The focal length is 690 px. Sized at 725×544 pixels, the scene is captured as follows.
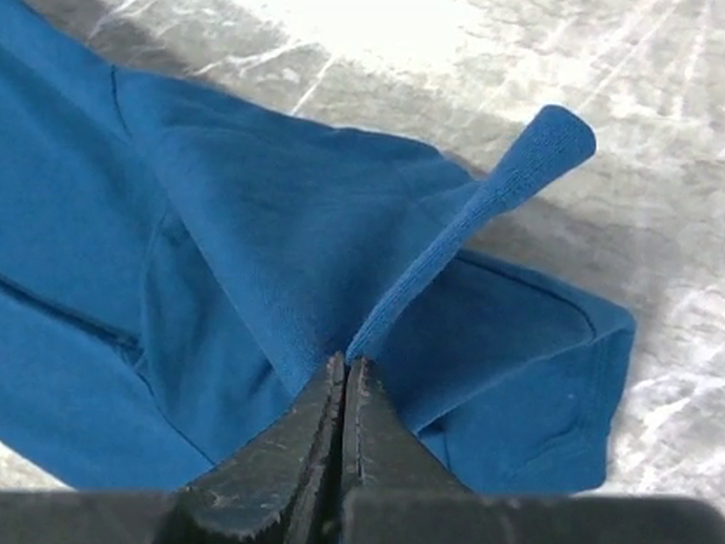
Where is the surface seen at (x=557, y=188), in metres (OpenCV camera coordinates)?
(0.084, -0.036, 0.294)

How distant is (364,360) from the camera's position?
14.8 centimetres

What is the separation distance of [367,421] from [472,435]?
0.725 feet

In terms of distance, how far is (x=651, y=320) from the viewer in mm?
293

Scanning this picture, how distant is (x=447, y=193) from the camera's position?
275 millimetres

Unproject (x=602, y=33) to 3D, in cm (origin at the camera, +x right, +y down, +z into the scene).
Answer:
(9.8, -9.7, 27.7)

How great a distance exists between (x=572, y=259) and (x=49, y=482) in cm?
33.8

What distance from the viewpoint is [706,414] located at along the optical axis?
293mm

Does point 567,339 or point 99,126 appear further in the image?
point 99,126

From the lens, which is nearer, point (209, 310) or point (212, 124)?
point (212, 124)

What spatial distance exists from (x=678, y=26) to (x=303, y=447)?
0.821 ft

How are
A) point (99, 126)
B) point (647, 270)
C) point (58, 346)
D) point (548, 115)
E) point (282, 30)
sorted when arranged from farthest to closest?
1. point (58, 346)
2. point (99, 126)
3. point (282, 30)
4. point (647, 270)
5. point (548, 115)

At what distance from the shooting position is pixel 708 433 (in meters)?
0.294

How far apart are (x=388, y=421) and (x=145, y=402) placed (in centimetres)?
29.5

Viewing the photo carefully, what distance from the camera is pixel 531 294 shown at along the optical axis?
0.950ft

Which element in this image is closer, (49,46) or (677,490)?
(677,490)

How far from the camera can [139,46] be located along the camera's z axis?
0.343m

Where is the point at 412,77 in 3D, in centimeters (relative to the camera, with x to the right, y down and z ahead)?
(2.2, -8.6, 30.5)

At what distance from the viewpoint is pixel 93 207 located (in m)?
0.364

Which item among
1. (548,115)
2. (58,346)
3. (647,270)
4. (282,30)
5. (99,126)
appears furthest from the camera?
(58,346)

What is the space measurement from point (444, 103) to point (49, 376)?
27.4cm

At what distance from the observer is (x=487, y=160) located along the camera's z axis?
0.301 metres

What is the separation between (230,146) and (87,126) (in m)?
0.114
